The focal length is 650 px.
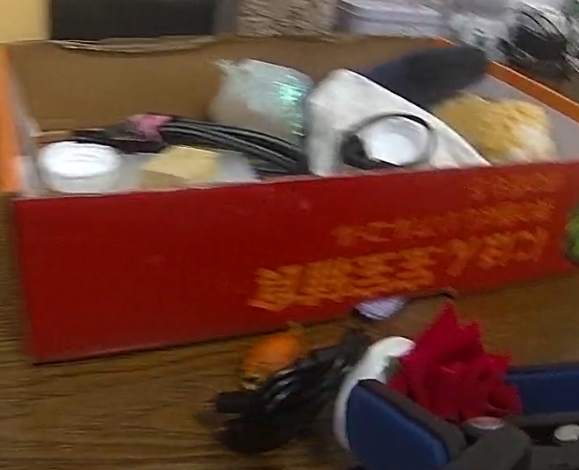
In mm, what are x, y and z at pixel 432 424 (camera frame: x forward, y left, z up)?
(119, -28, -36)

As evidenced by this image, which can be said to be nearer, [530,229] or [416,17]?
[530,229]

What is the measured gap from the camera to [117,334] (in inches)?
9.13

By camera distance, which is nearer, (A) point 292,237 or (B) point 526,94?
(A) point 292,237

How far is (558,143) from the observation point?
38.4 centimetres

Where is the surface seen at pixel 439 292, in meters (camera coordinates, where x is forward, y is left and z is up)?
(0.300, -0.071, -0.027)

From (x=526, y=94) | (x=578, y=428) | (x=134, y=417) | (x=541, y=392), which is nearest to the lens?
(x=578, y=428)

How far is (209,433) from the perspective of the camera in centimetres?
21.4

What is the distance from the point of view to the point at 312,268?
25.1 centimetres

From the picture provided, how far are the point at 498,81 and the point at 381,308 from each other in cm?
23.1

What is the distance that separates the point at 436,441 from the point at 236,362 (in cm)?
14.2

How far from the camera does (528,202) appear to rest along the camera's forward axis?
0.939ft

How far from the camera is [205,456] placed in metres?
0.204

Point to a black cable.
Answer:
(278, 394)

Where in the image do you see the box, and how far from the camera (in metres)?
[234,255], 0.232 metres

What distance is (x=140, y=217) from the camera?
0.209 meters

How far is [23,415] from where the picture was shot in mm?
206

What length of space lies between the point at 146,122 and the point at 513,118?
0.646 ft

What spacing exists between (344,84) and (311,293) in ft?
0.461
